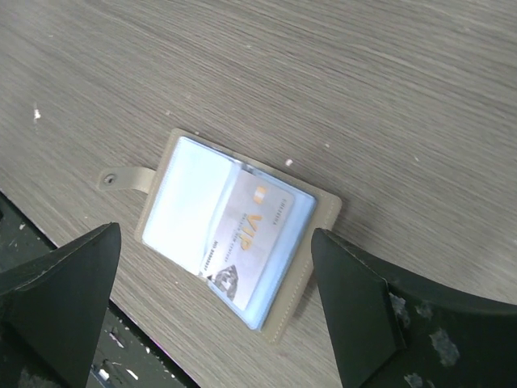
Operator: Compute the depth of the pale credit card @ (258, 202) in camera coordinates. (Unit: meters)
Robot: 0.240 m
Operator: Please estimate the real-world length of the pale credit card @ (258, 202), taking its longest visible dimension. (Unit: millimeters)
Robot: 85 mm
